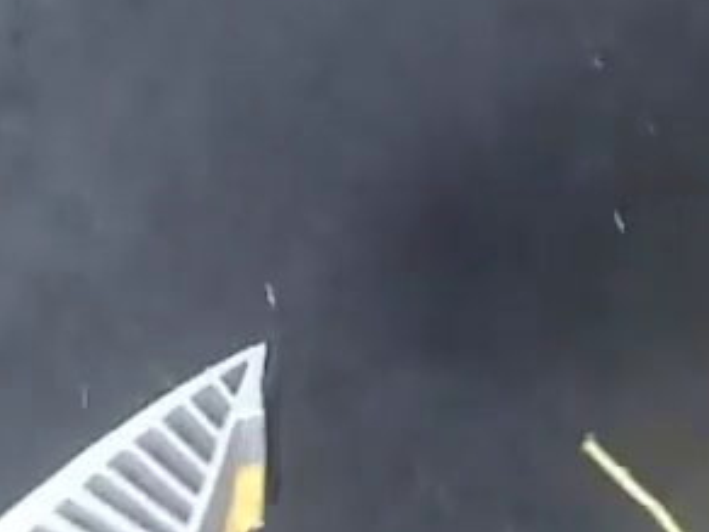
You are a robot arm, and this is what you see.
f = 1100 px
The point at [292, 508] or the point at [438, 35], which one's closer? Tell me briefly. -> The closer one is the point at [438, 35].
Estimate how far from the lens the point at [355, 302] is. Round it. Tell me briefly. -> 15 centimetres from the camera.
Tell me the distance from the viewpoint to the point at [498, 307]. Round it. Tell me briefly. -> Close to 15 centimetres.
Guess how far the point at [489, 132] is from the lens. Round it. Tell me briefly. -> About 14 centimetres.
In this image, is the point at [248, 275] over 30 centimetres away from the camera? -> No
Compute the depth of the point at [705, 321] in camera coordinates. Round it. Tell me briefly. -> Looks like 15 centimetres.
